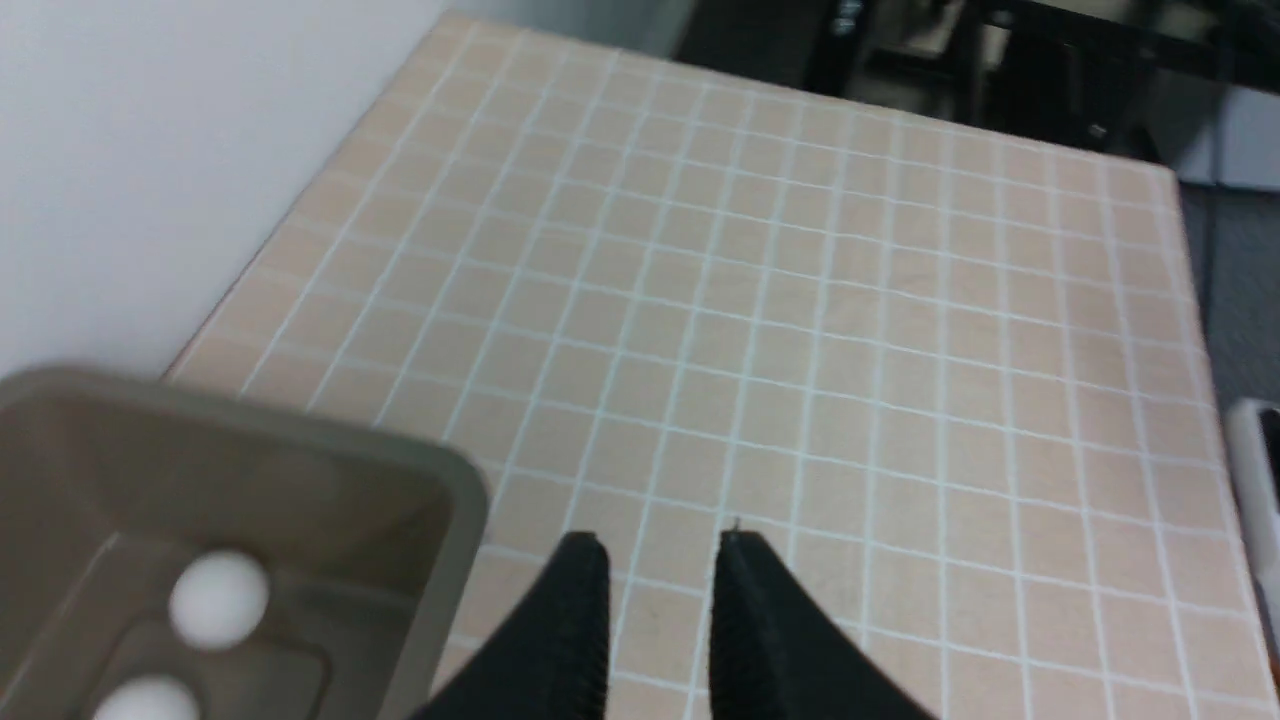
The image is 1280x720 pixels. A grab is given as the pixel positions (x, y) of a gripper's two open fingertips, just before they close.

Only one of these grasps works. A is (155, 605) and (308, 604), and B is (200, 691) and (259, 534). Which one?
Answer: A

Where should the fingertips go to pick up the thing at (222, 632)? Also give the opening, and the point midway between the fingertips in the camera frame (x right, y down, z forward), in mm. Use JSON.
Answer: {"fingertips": [[144, 607], [317, 608]], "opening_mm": 79, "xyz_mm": [-193, 111, 425]}

